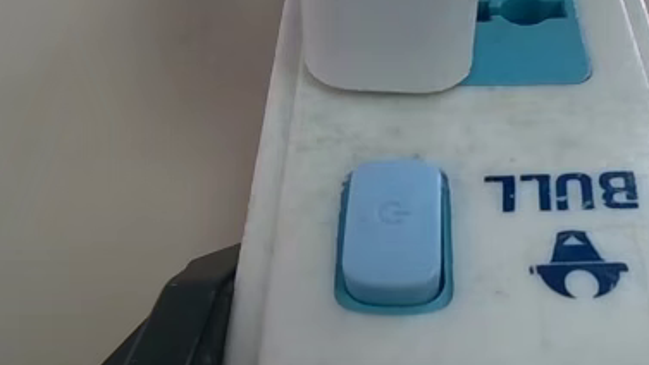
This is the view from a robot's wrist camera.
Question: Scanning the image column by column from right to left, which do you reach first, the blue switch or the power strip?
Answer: The power strip

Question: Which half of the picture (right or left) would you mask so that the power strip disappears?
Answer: Right

